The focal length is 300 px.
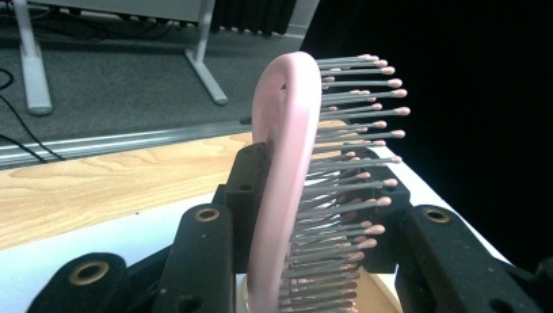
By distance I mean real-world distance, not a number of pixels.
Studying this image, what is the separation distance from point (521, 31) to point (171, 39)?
5.544 feet

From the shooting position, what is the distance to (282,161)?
64mm

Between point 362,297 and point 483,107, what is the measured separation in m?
0.815

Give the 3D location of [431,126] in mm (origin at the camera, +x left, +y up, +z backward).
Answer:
(-478, 92, -904)

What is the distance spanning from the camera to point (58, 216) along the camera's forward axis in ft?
0.842

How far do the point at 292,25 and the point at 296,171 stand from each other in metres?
2.650

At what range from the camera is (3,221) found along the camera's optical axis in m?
0.239

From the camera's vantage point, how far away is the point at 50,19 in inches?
60.04

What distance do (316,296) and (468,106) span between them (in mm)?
915

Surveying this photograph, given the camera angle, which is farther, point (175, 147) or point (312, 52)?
point (312, 52)

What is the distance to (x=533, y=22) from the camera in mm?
699

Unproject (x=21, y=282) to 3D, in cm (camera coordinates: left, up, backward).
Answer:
(17.4, -8.6, -19.8)

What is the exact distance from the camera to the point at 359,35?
111.5cm

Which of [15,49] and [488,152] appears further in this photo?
[15,49]

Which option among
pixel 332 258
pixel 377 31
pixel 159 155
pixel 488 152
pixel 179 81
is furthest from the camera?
pixel 179 81

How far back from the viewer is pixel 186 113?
1361 millimetres

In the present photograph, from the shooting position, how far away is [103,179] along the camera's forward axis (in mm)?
297
